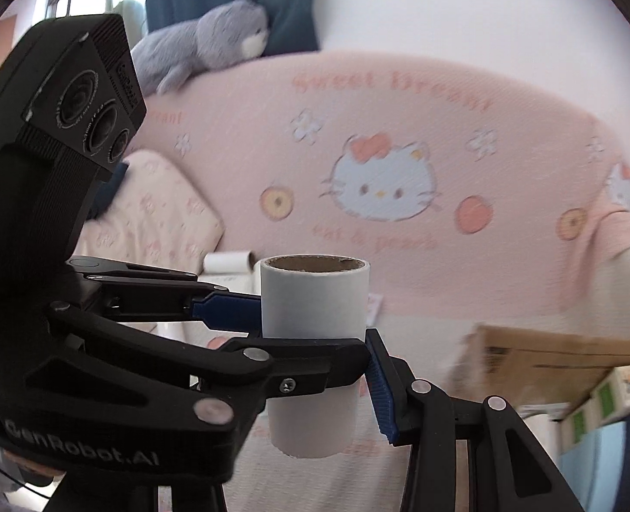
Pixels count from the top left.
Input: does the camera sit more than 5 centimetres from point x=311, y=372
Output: yep
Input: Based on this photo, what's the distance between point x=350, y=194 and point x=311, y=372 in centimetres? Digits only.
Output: 41.6
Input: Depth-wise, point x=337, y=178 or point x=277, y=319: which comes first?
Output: point x=277, y=319
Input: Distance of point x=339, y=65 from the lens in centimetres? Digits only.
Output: 37.1
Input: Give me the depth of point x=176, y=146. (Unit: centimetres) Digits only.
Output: 53.4
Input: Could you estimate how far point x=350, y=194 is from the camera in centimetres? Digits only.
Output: 46.6
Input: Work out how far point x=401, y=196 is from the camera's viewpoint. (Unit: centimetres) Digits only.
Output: 44.7
